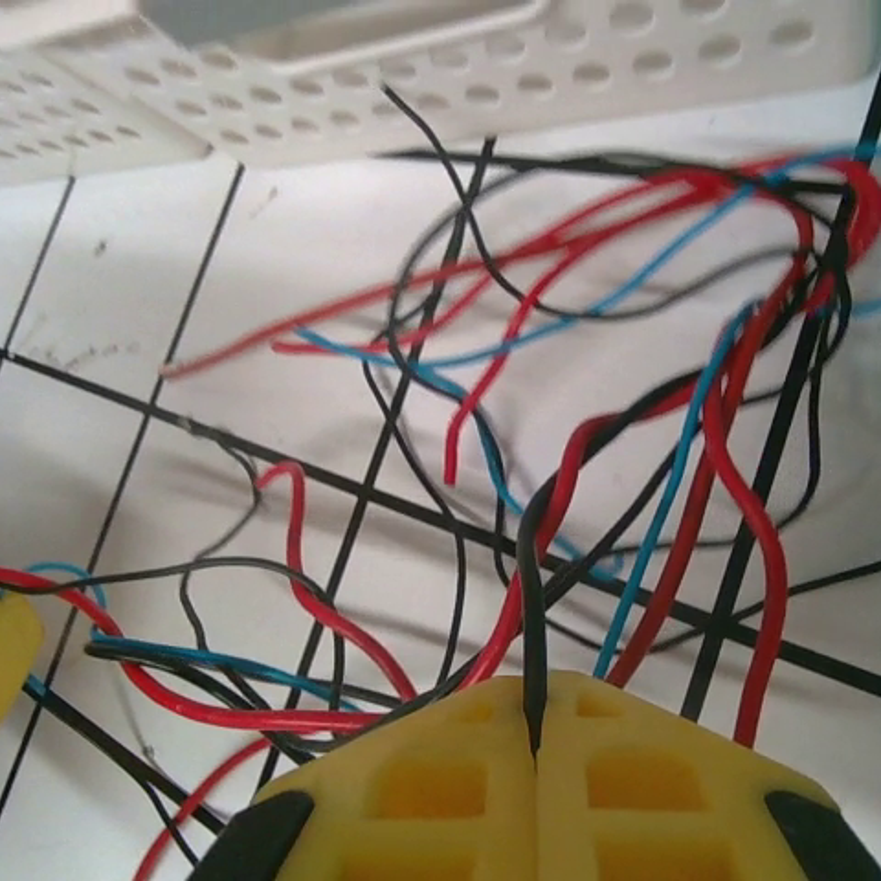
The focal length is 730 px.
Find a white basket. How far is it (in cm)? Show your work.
Pixel: (283, 96)
Edges: (94, 82), (845, 82)
Size in pixels = 845 - 94 = 751 px
Real size ≈ 19.6 cm
Distance from the camera = focal length · real size / size in pixels = 730 · 19.6 / 751 = 19.1 cm
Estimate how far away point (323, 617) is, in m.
0.19
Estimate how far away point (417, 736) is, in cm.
7.4
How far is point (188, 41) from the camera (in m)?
0.15
